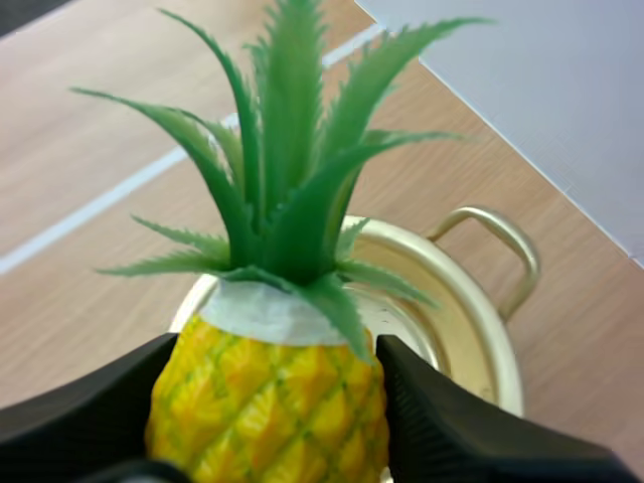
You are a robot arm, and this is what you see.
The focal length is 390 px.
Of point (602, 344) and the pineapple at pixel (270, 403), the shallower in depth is the pineapple at pixel (270, 403).
